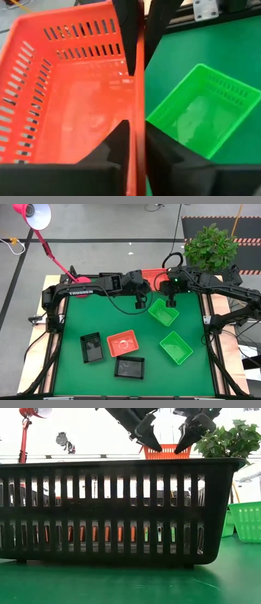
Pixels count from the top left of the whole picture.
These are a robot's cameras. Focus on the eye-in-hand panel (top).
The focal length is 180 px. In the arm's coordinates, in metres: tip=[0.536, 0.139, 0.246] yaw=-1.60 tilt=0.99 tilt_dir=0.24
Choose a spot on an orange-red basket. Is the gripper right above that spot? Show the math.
Orange-red basket: at (52, 109)
Spot straight below the gripper: (179, 184)
Gap right in the image ≈ -0.110 m
Gap up in the image ≈ 0.060 m
Image right, in the arm's axes = (cos(yaw), sin(yaw)) = (cos(-1.60), sin(-1.60)) = (-0.029, -1.000)
Image up, in the arm's axes = (-sin(yaw), cos(yaw)) = (1.000, -0.029)
Move = gap right × image right + gap up × image up = -0.110 × (-0.029, -1.000) + 0.060 × (1.000, -0.029) = (0.063, 0.108) m
New position = tip + move = (0.536, 0.139) + (0.063, 0.108) = (0.599, 0.247) m
Length of the move = √(0.063² + 0.108²) = 0.125 m
Lined up (within 0.02 m)? 0.125 ≥ 0.02, so no
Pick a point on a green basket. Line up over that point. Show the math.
Green basket: at (199, 111)
Spot straight below the gripper: (179, 184)
Gap right in the image ≈ 0.059 m
Gap up in the image ≈ 0.121 m
Image right, in the arm's axes = (cos(yaw), sin(yaw)) = (cos(-1.60), sin(-1.60)) = (-0.029, -1.000)
Image up, in the arm's axes = (-sin(yaw), cos(yaw)) = (1.000, -0.029)
Move = gap right × image right + gap up × image up = 0.059 × (-0.029, -1.000) + 0.121 × (1.000, -0.029) = (0.119, -0.063) m
New position = tip + move = (0.536, 0.139) + (0.119, -0.063) = (0.655, 0.076) m
Length of the move = √(0.119² + (-0.063)²) = 0.135 m
Already lined up (within 0.02 m)? 0.135 ≥ 0.02, so no
